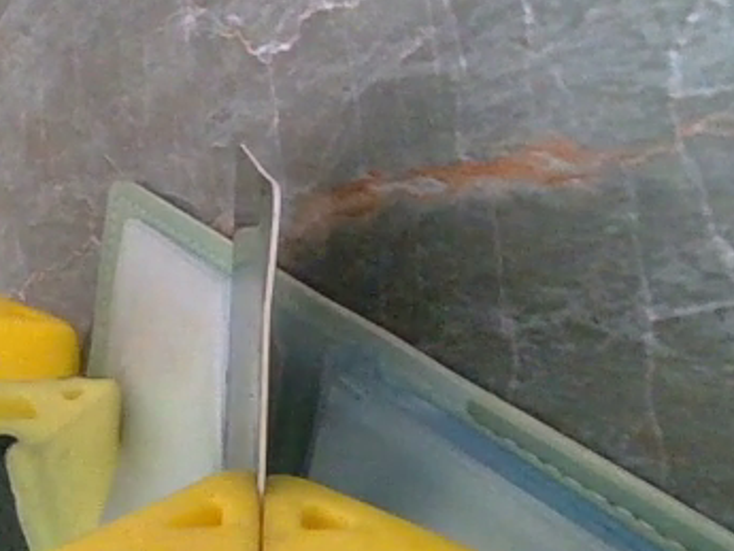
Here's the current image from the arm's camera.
### Using depth, how far is point (645, 162) from point (452, 494)?
[1] 13 mm [2] 52 mm [3] 20 mm [4] 32 mm
2

### Point (645, 162) or point (126, 271): which one is farther away from the camera?
[1] point (126, 271) [2] point (645, 162)
1

### Please report the distance between the lens and point (420, 77).
[1] 116 mm [2] 199 mm [3] 67 mm
1

### Does point (158, 430) appear closer to the camera than point (452, 494) in this picture?
[1] No [2] Yes
1

### distance camera point (184, 303)
[1] 1065 mm [2] 563 mm [3] 157 mm [4] 298 mm
3

### Find the distance between point (130, 69) and the camera.
[1] 173 mm [2] 89 mm [3] 335 mm [4] 651 mm
1

### Could you tell me how far apart point (126, 271) and point (130, 69) really are?
[1] 44 mm [2] 95 mm
1

